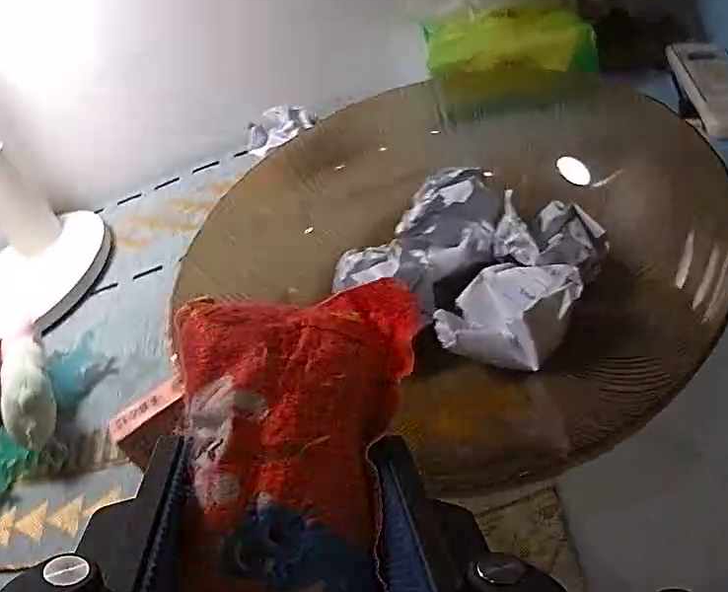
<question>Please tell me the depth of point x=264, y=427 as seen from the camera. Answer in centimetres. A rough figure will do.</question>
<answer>11 cm or so.</answer>
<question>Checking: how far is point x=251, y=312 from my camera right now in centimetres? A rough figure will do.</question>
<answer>Roughly 13 cm.</answer>
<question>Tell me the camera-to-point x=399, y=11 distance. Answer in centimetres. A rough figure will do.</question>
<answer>Estimated at 48 cm.</answer>
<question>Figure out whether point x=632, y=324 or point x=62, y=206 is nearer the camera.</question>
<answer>point x=632, y=324</answer>
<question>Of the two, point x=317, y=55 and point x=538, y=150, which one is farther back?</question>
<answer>It would be point x=317, y=55.</answer>
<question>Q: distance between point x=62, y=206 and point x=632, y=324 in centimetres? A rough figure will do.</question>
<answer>I get 51 cm.</answer>
